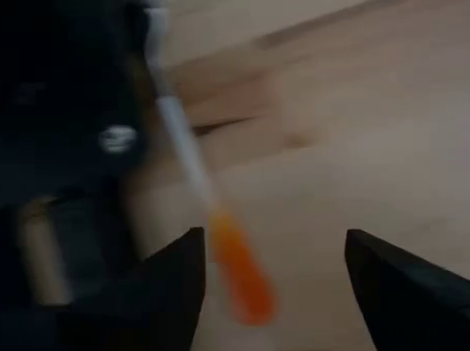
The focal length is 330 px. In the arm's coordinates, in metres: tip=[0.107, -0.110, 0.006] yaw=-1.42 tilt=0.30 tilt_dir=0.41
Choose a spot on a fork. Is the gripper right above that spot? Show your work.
Fork: pixel (227, 261)
Going straight down, the gripper lands at: (281, 227)
Gap right in the picture ≈ -0.025 m
Gap up in the picture ≈ -0.015 m
Picture right, in the arm's axes = (cos(yaw), sin(yaw)) = (cos(-1.42), sin(-1.42)) = (0.150, -0.989)
Picture up, in the arm's axes = (-sin(yaw), cos(yaw)) = (0.989, 0.150)
Move = gap right * picture right + gap up * picture up = -0.025 * (0.150, -0.989) + (-0.015) * (0.989, 0.150) = (-0.019, 0.022) m
Goal = tip + move = (0.107, -0.110) + (-0.019, 0.022) = (0.088, -0.088) m
Distance to move = sqrt((-0.019)^2 + 0.022^2) = 0.029 m
Lined up (within 0.02 m)? 0.029 >= 0.02, so no
